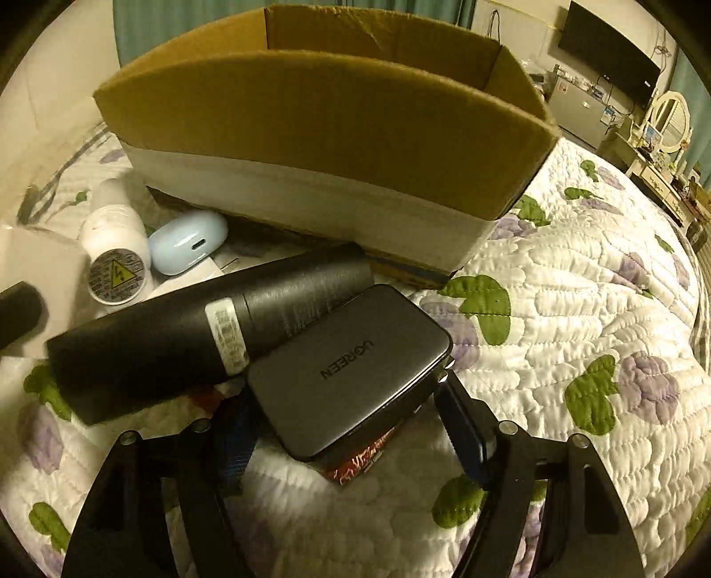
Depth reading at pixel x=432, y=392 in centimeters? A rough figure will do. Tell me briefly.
10 cm or so.
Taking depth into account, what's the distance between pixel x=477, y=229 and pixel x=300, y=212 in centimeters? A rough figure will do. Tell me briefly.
I get 7 cm.
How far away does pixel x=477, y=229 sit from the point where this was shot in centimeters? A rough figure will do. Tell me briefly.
It's about 9 cm away.
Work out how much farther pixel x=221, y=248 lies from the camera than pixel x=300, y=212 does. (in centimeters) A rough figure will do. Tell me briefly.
4 cm behind.
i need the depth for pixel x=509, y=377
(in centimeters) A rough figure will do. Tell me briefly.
Around 11 cm.
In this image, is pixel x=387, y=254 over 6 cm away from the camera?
yes
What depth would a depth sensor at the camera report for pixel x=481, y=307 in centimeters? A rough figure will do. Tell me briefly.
That's 13 cm.
